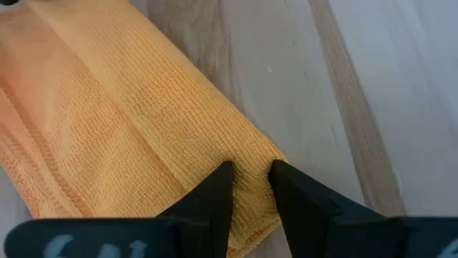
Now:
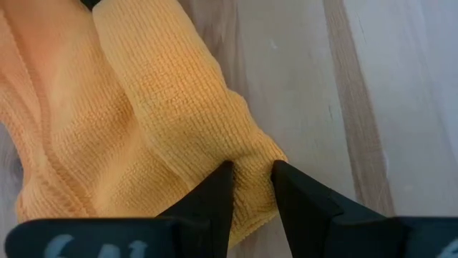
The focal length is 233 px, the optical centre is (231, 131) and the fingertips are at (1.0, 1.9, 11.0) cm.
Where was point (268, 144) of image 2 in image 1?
[267, 144]
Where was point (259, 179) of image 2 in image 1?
[261, 182]
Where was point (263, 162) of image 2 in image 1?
[263, 164]
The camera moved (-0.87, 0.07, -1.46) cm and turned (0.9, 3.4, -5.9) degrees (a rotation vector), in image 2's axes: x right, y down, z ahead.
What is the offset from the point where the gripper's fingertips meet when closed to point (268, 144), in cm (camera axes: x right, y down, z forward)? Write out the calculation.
Same point in image 1: (267, 144)
Lens distortion: small, but the parallax is too slight for a reliable depth
Estimated depth ≈ 10.5 cm
Right of the camera = (x - centre x) * depth / focal length = (268 - 231) * 10.5 / 233 = 1.7 cm
Down from the camera = (y - centre y) * depth / focal length = (144 - 131) * 10.5 / 233 = 0.6 cm
From the fingertips = (right, down, depth) - fingertips = (1.7, 0.6, 10.5) - (1.0, 1.9, 11.0) = (0.7, -1.3, -0.5) cm
Between the fingers? maybe
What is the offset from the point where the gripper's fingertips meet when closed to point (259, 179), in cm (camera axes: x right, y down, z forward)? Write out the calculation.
Same point in image 1: (261, 182)
Lens distortion: small
Corrected for the turn = (261, 182) rotated by (-0.9, -3.4, 5.9) degrees = (242, 188)
Parallax in x = 242 - 259 = -17 px
Pixels from centre = 242 - 231 = 11 px
Depth = (focal length * move right - pixels from centre * move ahead) / parallax = (233 * (-0.87) - 11 * (-1.46)) / (-17) = (-202.71 - (-16.06)) / (-17) = -186.65 / (-17) = 11.0 cm
Right of the camera = (x - centre x) * depth / focal length = (259 - 231) * 11.0 / 233 = 1.3 cm
Down from the camera = (y - centre y) * depth / focal length = (179 - 131) * 11.0 / 233 = 2.3 cm
From the fingertips = (right, down, depth) - fingertips = (1.3, 2.3, 11.0) - (1.0, 1.9, 11.0) = (0.3, 0.4, 0.0) cm
Between the fingers? yes
